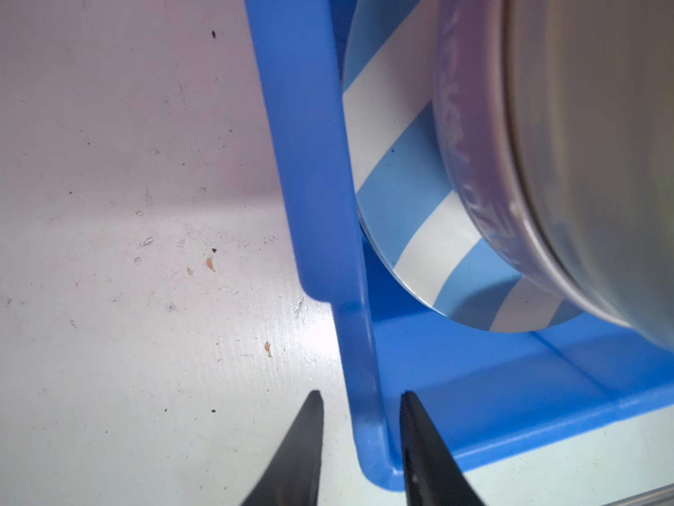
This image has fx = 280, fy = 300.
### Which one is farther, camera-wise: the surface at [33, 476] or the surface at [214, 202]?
The surface at [33, 476]

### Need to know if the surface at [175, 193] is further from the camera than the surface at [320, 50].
Yes

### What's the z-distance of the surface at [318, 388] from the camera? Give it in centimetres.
20.7 cm

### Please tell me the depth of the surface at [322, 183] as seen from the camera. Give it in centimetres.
7.7 cm

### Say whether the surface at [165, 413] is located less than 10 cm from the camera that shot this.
No

